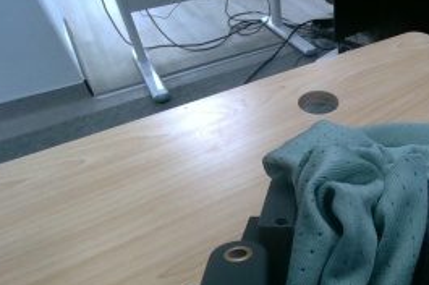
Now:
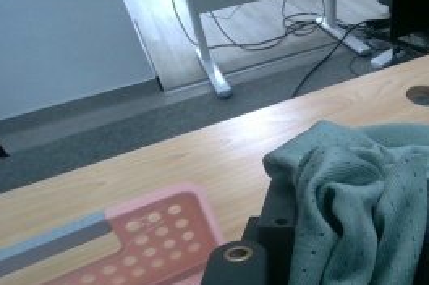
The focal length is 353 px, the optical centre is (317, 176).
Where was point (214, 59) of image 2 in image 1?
[151, 60]
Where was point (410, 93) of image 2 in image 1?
[304, 99]
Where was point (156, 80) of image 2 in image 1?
[84, 83]
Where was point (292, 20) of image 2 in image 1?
[237, 19]
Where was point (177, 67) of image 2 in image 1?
[110, 69]
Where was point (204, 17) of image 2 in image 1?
[139, 15]
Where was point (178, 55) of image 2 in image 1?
[113, 57]
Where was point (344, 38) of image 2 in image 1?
[289, 37]
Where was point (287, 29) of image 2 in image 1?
[231, 29]
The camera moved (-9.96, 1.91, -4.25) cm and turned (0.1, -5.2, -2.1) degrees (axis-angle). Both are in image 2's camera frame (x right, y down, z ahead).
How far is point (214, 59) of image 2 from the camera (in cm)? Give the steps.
In image 1: (151, 60)
Lens distortion: small
Without the rotation = (151, 60) rotated by (-0.1, 5.2, 2.1) degrees = (193, 60)
Shift in x = 193 - 214 = -21 px
Pixels from centre = 193 - 317 = -124 px
Depth = (focal length * move right - pixels from centre * move ahead) / shift = (353 * (-9.96) - (-124) * (-4.25)) / (-21) = (-3515.88 - 527) / (-21) = -4042.88 / (-21) = 192.5 cm
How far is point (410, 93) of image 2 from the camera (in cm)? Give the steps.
In image 1: (304, 99)
Lens distortion: small
Without the rotation = (304, 99) rotated by (-0.1, 5.2, 2.1) degrees = (339, 100)
Shift in x = 339 - 410 = -71 px
Pixels from centre = 339 - 317 = 22 px
Depth = (focal length * move right - pixels from centre * move ahead) / shift = (353 * (-9.96) - 22 * (-4.25)) / (-71) = (-3515.88 - (-93.5)) / (-71) = -3422.38 / (-71) = 48.2 cm
